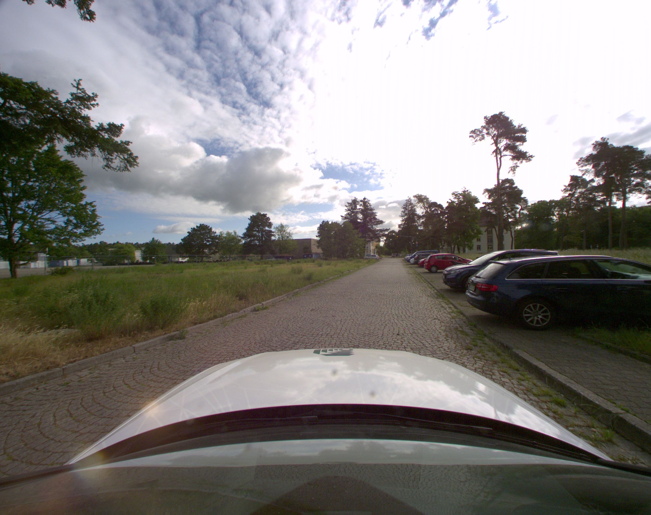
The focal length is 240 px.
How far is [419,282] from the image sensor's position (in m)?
13.4

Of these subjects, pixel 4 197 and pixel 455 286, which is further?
pixel 4 197

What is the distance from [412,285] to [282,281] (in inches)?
251

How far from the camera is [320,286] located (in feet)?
41.9

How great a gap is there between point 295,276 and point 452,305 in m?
8.67

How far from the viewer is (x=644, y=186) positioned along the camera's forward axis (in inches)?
1699

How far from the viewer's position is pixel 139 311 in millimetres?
6021

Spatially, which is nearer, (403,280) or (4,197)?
(403,280)

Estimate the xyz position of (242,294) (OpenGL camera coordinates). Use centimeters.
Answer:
(-316, -137, -876)

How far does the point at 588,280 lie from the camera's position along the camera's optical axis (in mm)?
4611

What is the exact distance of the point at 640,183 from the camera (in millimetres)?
42904

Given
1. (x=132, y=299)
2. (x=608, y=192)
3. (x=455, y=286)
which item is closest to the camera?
(x=132, y=299)

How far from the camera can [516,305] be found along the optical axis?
4.98 meters

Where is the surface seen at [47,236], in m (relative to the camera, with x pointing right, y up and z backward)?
(-20.75, 1.42, -17.90)

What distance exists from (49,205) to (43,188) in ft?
10.00

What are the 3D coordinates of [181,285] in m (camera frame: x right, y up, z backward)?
(-6.70, -1.28, -10.95)

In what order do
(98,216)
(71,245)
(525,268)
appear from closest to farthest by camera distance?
(525,268), (71,245), (98,216)

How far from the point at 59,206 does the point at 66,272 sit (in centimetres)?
599

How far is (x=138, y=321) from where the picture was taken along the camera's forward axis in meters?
5.29

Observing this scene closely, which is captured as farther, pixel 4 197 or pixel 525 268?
pixel 4 197

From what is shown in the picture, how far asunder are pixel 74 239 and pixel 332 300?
27.2m

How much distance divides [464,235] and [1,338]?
253 ft

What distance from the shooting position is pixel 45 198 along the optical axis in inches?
735
